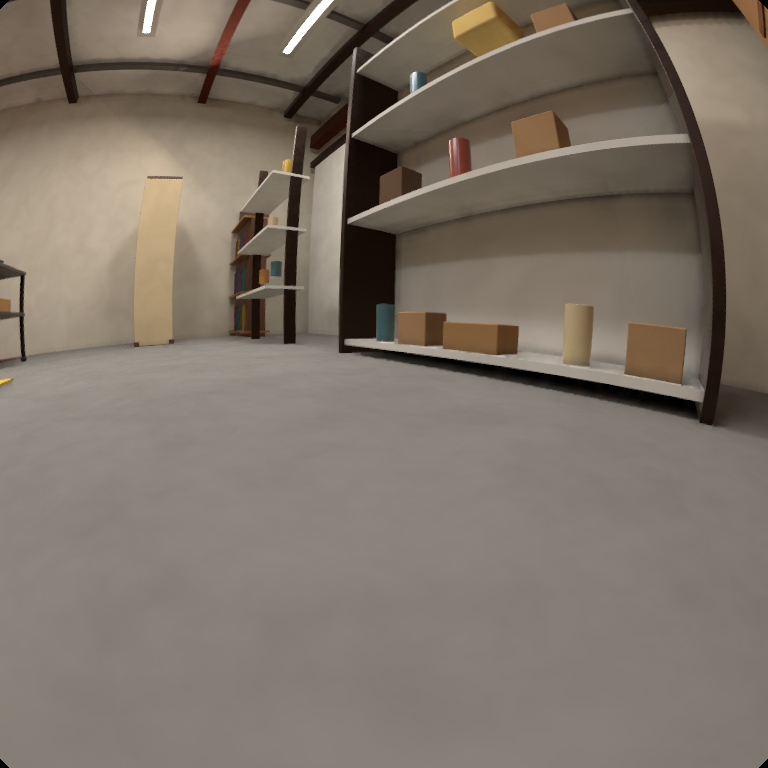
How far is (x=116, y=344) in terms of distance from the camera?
3.324 meters

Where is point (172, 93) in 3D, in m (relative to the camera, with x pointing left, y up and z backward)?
(3.270, 4.491, -2.752)

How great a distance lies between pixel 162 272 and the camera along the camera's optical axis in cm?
269.2

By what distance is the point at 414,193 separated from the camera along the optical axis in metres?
1.247

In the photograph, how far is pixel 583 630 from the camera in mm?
137

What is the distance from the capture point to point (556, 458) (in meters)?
0.415

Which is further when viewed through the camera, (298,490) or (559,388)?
(559,388)

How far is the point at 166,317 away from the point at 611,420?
3.650 m

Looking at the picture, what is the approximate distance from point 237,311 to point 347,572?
4552 mm

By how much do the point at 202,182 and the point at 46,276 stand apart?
104.49 inches

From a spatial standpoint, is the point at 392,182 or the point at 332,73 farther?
the point at 332,73

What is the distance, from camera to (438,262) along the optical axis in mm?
1658

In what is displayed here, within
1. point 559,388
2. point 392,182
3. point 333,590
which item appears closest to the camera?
point 333,590

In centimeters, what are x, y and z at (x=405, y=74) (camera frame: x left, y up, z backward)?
(-14.5, 208.4, -146.5)

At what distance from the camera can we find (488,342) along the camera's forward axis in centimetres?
110.2

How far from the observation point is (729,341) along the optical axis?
1.094m

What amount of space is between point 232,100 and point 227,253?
2780 mm

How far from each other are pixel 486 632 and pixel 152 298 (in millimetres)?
3683

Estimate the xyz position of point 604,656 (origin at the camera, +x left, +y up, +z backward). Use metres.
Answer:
(-0.133, -0.164, -0.112)

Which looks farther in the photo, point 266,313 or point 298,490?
point 266,313

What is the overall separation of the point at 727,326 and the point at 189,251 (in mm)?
5662

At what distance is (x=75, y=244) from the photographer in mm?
2635

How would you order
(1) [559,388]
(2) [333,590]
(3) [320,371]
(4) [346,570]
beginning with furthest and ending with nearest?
(3) [320,371] > (1) [559,388] > (4) [346,570] > (2) [333,590]
